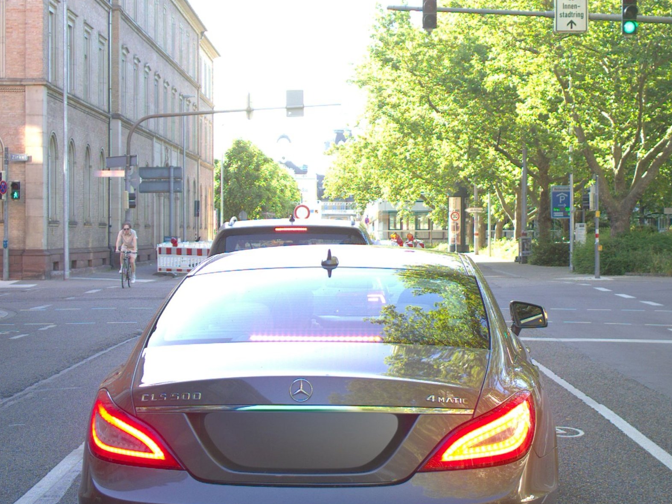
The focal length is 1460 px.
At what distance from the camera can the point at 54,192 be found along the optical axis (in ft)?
146

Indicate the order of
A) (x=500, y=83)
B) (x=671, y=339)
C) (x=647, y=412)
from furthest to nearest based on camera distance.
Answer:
1. (x=500, y=83)
2. (x=671, y=339)
3. (x=647, y=412)

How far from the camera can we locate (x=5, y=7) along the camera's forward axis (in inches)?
1756

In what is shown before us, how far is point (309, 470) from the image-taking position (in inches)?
197

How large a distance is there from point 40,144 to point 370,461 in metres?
40.7

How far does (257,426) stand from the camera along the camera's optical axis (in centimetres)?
505

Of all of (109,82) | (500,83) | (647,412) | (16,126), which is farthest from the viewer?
(500,83)

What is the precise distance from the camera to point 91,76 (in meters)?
50.1

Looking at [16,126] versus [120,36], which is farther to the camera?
[120,36]

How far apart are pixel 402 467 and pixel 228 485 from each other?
0.61 metres

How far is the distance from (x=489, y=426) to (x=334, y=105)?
43.2 m

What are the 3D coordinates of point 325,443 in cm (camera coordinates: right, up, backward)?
(-4, -66, -506)

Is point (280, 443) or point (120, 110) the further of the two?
point (120, 110)

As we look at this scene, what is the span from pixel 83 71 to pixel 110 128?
4.72 m

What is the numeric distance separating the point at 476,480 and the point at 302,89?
43443 mm

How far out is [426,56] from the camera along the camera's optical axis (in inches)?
2789

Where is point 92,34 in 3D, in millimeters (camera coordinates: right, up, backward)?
(-8344, 7403, -50216)

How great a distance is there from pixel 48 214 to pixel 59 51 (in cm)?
497

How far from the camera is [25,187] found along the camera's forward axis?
4426 cm

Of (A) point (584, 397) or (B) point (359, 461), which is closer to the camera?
(B) point (359, 461)

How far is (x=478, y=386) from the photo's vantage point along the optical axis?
506 cm

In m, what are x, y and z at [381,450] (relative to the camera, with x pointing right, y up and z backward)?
(0.16, -0.68, -5.00)

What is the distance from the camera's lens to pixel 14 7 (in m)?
44.5
